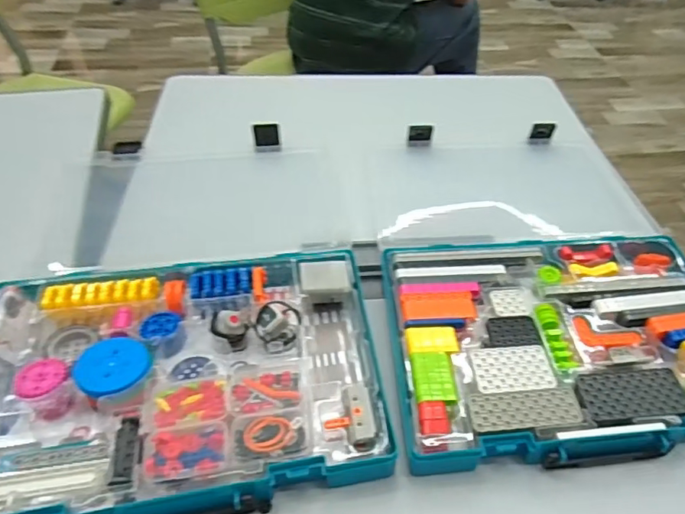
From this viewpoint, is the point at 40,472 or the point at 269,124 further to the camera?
the point at 269,124

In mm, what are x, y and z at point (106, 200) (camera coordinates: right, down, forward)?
(-297, -71, 752)

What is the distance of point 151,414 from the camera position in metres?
0.49

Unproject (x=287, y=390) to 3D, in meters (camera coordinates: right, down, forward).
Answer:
(-0.049, 0.124, 0.507)

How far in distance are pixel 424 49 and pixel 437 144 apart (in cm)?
81.2

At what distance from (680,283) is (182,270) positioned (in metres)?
0.55

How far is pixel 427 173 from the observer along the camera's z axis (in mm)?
807

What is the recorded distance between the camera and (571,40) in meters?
2.52

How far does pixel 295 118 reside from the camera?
34.79 inches

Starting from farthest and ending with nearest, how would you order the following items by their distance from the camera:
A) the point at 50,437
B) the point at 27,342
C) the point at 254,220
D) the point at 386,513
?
1. the point at 254,220
2. the point at 27,342
3. the point at 50,437
4. the point at 386,513

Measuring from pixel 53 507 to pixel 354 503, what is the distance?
0.749ft

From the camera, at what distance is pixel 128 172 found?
0.79m

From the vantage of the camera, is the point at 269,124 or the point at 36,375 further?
the point at 269,124

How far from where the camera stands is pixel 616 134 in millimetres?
1878

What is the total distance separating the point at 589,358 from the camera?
0.50 meters

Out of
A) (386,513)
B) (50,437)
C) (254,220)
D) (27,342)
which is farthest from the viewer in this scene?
(254,220)

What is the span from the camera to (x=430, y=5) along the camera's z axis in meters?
1.58

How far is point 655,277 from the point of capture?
585 millimetres

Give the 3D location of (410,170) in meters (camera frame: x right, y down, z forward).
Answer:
(0.103, -0.127, 0.808)

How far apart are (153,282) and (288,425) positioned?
0.23 m

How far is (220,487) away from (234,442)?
3.9 cm

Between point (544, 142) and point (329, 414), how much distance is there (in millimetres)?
563

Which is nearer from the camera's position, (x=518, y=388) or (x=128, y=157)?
(x=518, y=388)
